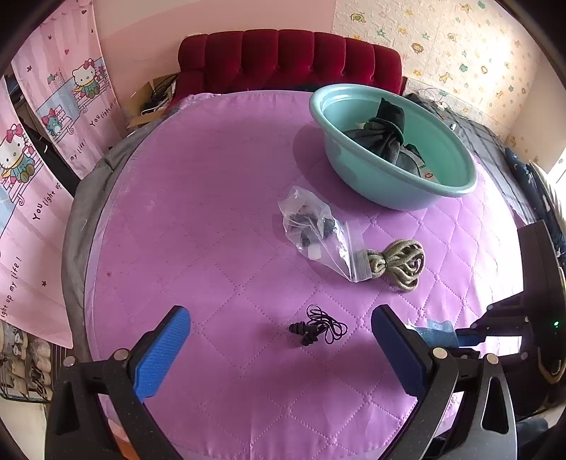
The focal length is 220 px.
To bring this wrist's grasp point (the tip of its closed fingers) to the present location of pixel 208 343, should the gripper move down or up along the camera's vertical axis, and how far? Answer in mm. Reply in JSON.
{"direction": "down", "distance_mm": 64}

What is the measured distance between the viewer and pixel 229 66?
808 millimetres

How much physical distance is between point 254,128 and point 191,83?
87.6 cm

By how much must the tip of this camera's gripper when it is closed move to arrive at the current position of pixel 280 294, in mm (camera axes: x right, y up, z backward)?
(1, -17, -90)

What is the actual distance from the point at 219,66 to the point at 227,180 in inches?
39.17

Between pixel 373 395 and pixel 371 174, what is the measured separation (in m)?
0.241

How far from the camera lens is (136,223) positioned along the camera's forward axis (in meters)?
0.247

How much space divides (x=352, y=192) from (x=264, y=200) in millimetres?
125

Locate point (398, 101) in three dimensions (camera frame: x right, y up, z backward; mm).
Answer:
(225, 271, -298)

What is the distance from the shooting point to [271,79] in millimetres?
877

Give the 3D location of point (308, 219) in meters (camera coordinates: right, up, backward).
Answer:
(0.026, 0.023, -0.195)

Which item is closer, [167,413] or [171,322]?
[171,322]

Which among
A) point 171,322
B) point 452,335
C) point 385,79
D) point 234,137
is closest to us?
point 171,322

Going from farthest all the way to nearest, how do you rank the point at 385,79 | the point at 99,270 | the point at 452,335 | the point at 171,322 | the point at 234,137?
the point at 385,79 > the point at 234,137 > the point at 99,270 > the point at 452,335 > the point at 171,322

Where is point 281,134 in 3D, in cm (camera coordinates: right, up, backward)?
(0.4, 19.1, -34.4)

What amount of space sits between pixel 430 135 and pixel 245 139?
1.106 ft

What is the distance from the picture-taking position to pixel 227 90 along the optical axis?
0.900 meters

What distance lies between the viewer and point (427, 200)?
0.221 m

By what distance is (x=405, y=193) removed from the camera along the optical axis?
0.217 meters

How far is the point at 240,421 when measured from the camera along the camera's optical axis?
15.7cm

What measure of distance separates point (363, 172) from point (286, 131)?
188mm

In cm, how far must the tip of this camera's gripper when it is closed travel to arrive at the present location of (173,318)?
6.4

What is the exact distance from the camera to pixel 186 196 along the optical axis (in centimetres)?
27.1

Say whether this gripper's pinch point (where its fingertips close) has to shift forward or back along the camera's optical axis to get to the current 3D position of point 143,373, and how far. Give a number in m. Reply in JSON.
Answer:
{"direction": "back", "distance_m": 0.071}

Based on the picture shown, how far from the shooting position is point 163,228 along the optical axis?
0.248 metres

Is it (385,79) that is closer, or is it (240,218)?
(240,218)
